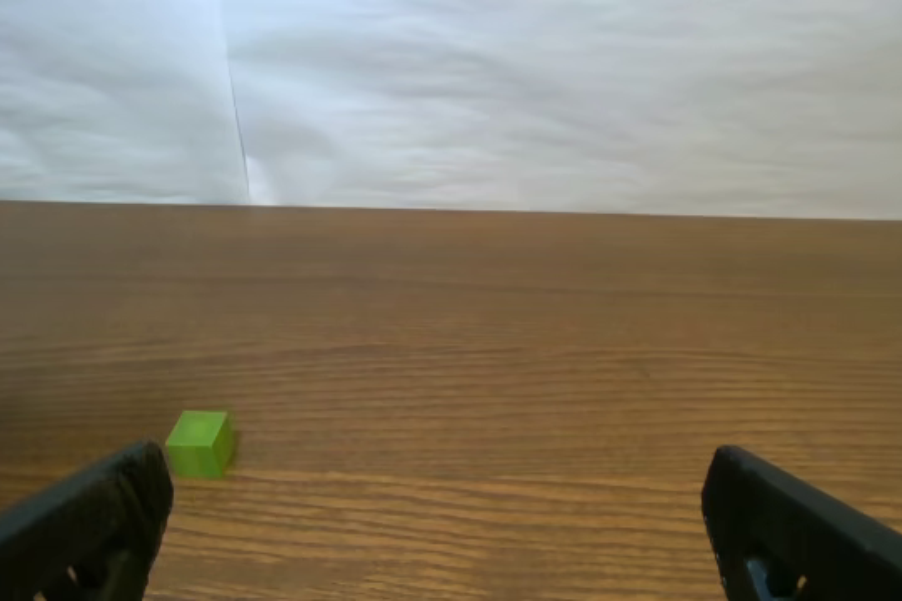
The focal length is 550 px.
[request] Find the true width of the green cube.
[reply] 3.7 cm.
